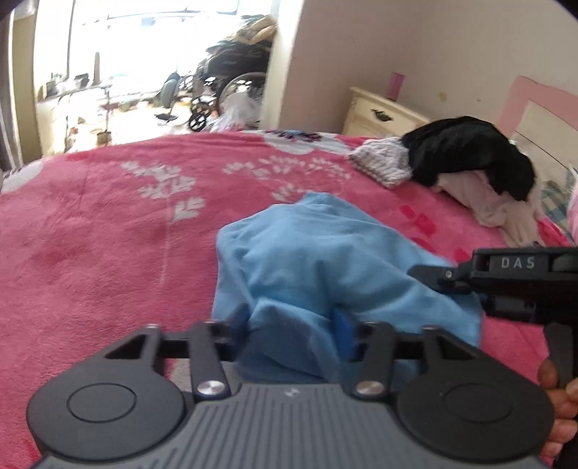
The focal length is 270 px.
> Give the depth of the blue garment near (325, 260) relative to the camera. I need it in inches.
I'd estimate 6.6in.
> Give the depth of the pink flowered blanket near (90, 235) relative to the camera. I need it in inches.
I'd estimate 9.0in.
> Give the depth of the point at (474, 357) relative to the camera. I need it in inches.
I'd estimate 2.6in.
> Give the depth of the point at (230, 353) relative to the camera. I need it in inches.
I'd estimate 3.8in.
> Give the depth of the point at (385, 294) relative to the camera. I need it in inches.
I'd estimate 6.3in.
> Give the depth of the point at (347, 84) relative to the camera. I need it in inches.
I'd estimate 55.4in.
